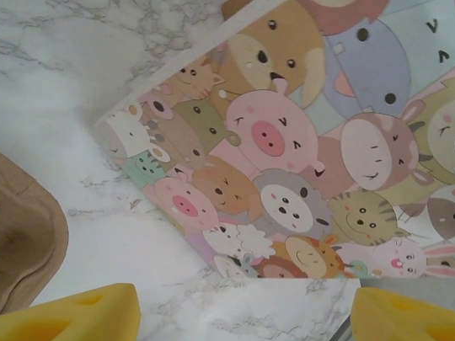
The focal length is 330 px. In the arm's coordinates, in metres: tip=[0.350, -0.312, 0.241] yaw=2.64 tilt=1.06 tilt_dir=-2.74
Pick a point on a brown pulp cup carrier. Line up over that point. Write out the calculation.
Brown pulp cup carrier: pixel (20, 221)
Where the gripper would land: (50, 287)
Offset right in the picture ≈ -0.018 m
Offset up in the picture ≈ 0.041 m
Picture right, in the arm's axes = (cos(yaw), sin(yaw)) = (cos(2.64), sin(2.64)) = (-0.877, 0.481)
Picture up, in the arm's axes = (-sin(yaw), cos(yaw)) = (-0.481, -0.877)
Move = offset right × picture right + offset up × picture up = -0.018 × (-0.877, 0.481) + 0.041 × (-0.481, -0.877) = (-0.004, -0.045) m
Goal = tip + move = (0.350, -0.312) + (-0.004, -0.045) = (0.346, -0.357) m
Length of the move = √((-0.004)² + (-0.045)²) = 0.045 m
Lined up before moving (within 0.02 m)? 0.045 ≥ 0.02, so no
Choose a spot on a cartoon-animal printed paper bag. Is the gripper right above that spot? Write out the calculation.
Cartoon-animal printed paper bag: pixel (318, 148)
Where the gripper would land: (50, 287)
Offset right in the picture ≈ 0.098 m
Offset up in the picture ≈ 0.087 m
Picture right, in the arm's axes = (cos(yaw), sin(yaw)) = (cos(2.64), sin(2.64)) = (-0.877, 0.481)
Picture up, in the arm's axes = (-sin(yaw), cos(yaw)) = (-0.481, -0.877)
Move = offset right × picture right + offset up × picture up = 0.098 × (-0.877, 0.481) + 0.087 × (-0.481, -0.877) = (-0.128, -0.029) m
Goal = tip + move = (0.350, -0.312) + (-0.128, -0.029) = (0.222, -0.341) m
Length of the move = √((-0.128)² + (-0.029)²) = 0.131 m
Lined up (within 0.02 m)? 0.131 ≥ 0.02, so no
